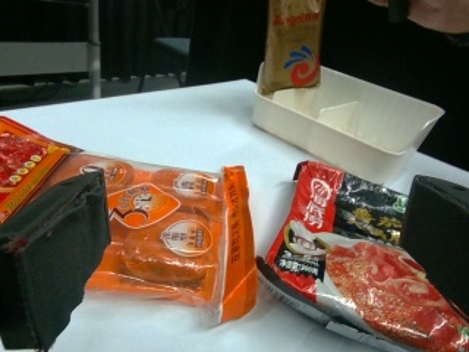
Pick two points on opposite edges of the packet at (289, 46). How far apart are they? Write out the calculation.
Actual span ≈ 7.6 cm
Edge pixels: (265, 45), (318, 49)
Apparent span = √((318 − 265)² + (49 − 45)²) = 53 px
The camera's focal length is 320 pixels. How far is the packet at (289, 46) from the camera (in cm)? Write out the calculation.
Distance from the camera = focal length × actual span / apparent span = 320 × 7.6 / 53 = 45.9 cm
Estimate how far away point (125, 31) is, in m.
2.25
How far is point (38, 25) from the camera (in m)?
1.74
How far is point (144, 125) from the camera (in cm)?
42.1
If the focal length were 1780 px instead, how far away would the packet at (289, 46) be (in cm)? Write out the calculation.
Distance from the camera = focal length × actual span / apparent span = 1780 × 7.6 / 53 = 255.2 cm
